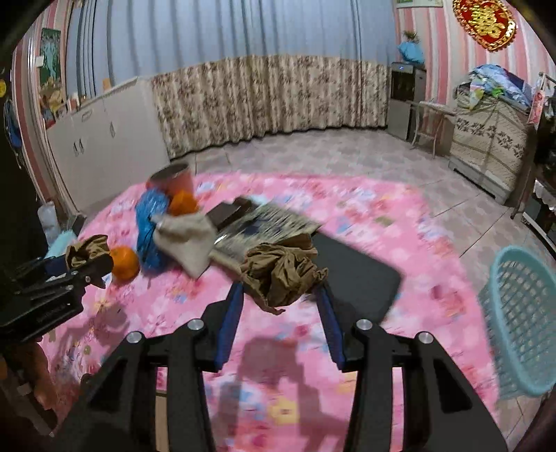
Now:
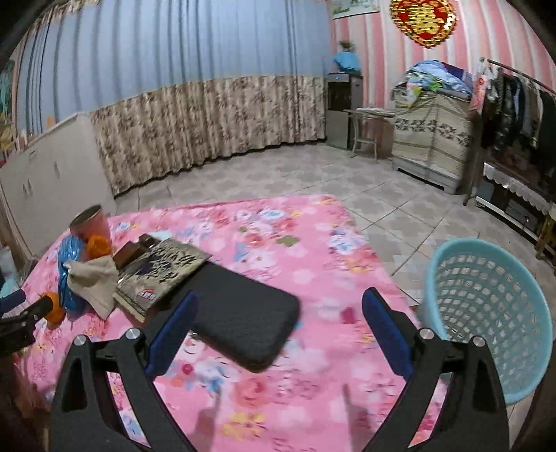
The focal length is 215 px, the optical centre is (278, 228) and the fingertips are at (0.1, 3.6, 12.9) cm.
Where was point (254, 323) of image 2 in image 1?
[364, 290]
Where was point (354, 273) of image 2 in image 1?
[440, 258]
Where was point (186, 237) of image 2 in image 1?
[285, 204]
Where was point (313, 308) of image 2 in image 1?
[411, 283]
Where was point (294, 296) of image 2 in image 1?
[396, 270]
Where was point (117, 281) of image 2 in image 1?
[215, 240]
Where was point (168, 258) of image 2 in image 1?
[277, 222]
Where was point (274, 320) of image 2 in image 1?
[382, 288]
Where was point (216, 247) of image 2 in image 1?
[320, 217]
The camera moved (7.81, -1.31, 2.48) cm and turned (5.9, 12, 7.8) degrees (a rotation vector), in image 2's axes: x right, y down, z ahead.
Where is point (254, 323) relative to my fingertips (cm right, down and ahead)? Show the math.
Match in image 1: (364, 290)
Lens distortion: too large to triangulate
Depth by eye: about 17.3 cm
Right of the camera: about -2.2 cm
Down from the camera: about 8.3 cm
From the fingertips = (right, down, depth) - fingertips = (-2.2, 8.3, 17.3) - (0.1, 3.6, 12.9) = (-2.3, 4.7, 4.4) cm
Between the fingers? no
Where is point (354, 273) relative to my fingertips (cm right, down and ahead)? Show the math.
Match in image 1: (440, 258)
Lens distortion: too large to triangulate
Depth by eye: about 22.9 cm
Right of the camera: about 8.5 cm
Down from the camera: about 5.1 cm
From the fingertips = (right, down, depth) - fingertips = (8.5, 5.1, 22.9) - (0.1, 3.6, 12.9) = (8.4, 1.5, 10.0) cm
Between the fingers? no
